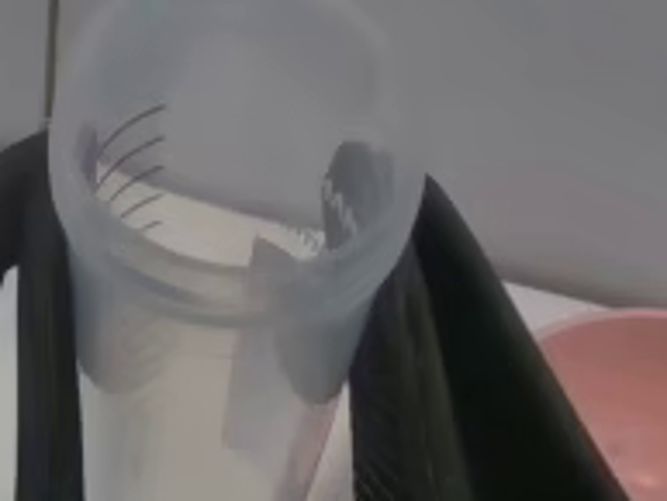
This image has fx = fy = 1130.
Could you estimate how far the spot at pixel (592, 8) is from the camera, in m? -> 0.348
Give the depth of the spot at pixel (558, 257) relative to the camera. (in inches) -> 17.0
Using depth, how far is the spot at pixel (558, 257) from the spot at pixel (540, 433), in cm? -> 34.7
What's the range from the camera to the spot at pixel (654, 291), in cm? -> 44.1
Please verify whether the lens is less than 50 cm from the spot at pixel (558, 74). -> Yes.
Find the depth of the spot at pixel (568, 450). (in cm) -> 9.0
